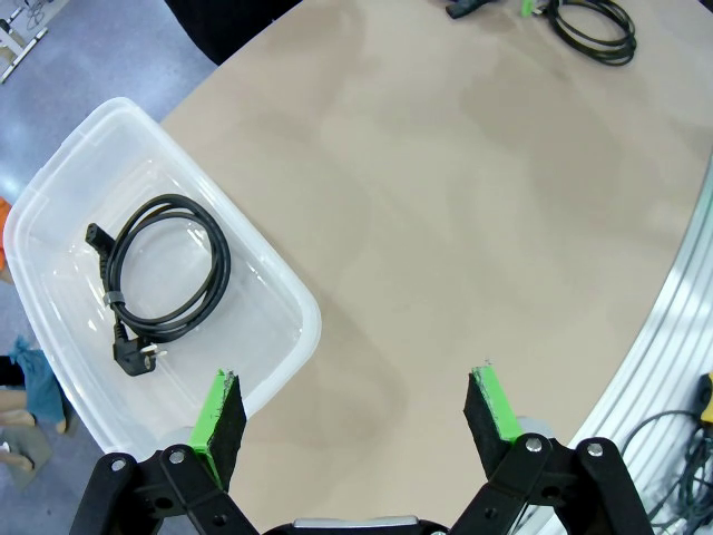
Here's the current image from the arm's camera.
- Can you tell how far pixel (42, 108) is from the camera? [millimeters] A rough figure will do. Use a full sentence.
- The estimated depth of pixel (42, 108) from the camera is 1637 mm.
- What is the true 3D distance from pixel (647, 474) to pixel (262, 157)? [millimeters] A rough figure will do. Use a full sentence.
- The Euclidean distance from pixel (647, 474) to pixel (262, 157) measures 702 mm.
- Can you measure pixel (363, 122) to pixel (42, 108)? [millimeters] A rough figure will do. Use a full sentence.
- Measured in 3D, the distance from pixel (363, 122) to pixel (42, 108) is 2271 mm.
- How far from the camera would you say pixel (647, 474) is? [millimeters] A rough figure will do. Use a full sentence.
- From the lens, pixel (647, 474) is about 444 mm away.
- the depth at pixel (414, 460)? [millimeters] A rough figure will do. Use a full sentence.
- The distance between the lens and pixel (414, 460) is 350 mm.
- What distance separates pixel (363, 122) from the camera? [millimeters] A rough figure will do. Use a full sentence.
- Pixel (363, 122) sits 433 mm from the camera.
- How far would I have to move to get from pixel (537, 356) to pixel (497, 175) in a straight line? [millimeters] A rough figure will do. Use a full sentence.
- The Euclidean distance from pixel (537, 356) to pixel (497, 175) measures 194 mm.
